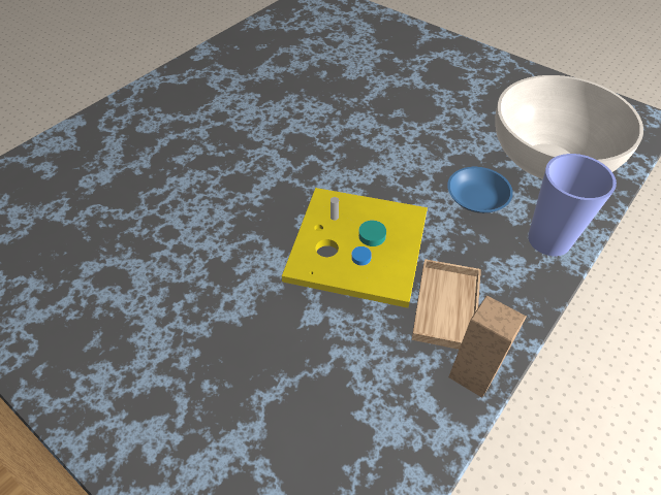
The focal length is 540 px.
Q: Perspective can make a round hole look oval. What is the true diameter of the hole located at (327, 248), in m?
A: 0.026
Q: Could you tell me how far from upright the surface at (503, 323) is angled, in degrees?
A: 90
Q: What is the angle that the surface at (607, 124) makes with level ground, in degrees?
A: 63
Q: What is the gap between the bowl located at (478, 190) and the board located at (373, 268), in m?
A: 0.032
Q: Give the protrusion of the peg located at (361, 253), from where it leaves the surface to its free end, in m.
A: 0.007
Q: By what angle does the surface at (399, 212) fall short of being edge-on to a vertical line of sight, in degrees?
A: 90
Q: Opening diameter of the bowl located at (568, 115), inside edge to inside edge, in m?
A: 0.161
